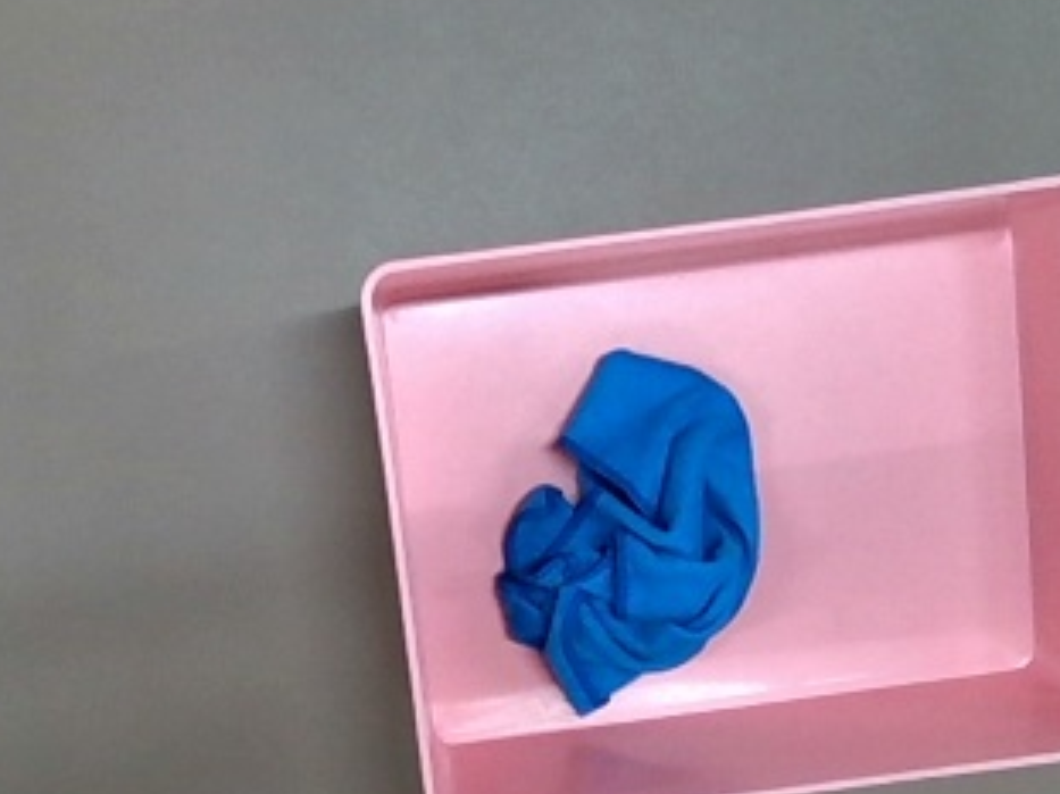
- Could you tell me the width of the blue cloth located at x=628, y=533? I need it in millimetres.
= 106
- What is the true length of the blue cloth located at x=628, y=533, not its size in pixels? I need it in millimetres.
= 158
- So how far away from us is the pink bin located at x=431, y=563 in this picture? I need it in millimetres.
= 639
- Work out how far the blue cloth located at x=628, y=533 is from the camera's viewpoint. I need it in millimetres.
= 594
